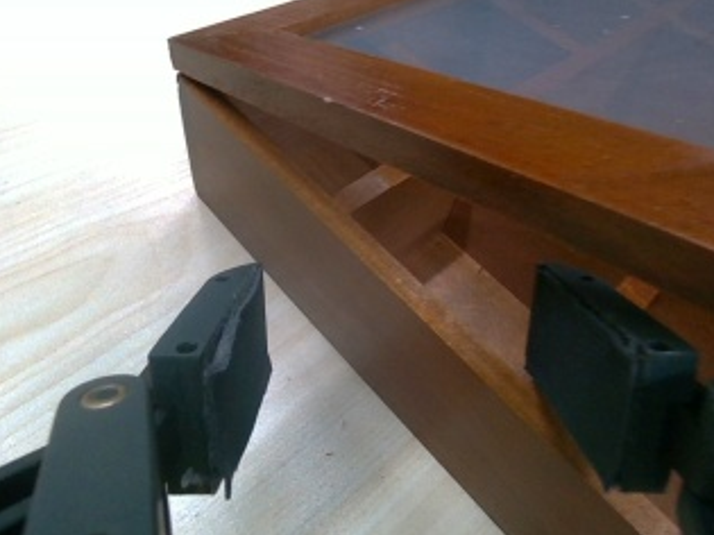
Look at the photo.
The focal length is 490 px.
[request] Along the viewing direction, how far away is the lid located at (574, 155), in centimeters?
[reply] about 7.6 cm
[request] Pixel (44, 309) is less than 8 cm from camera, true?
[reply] no
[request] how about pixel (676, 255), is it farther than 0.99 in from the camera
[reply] yes
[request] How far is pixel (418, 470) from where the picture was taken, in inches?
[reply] about 5.5 in
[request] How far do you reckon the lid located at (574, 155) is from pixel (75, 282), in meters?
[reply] about 0.149 m
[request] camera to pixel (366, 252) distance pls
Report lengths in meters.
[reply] about 0.117 m
